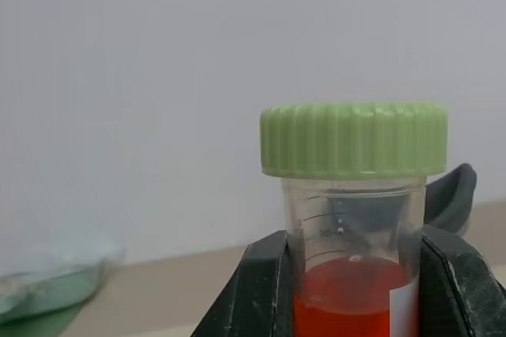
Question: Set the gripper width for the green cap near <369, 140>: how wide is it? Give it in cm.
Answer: approximately 1.1cm

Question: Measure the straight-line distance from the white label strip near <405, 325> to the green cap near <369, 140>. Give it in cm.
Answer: approximately 3.4cm

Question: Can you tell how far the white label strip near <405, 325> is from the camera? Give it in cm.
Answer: approximately 8.1cm

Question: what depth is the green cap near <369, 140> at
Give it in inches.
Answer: approximately 2.7in

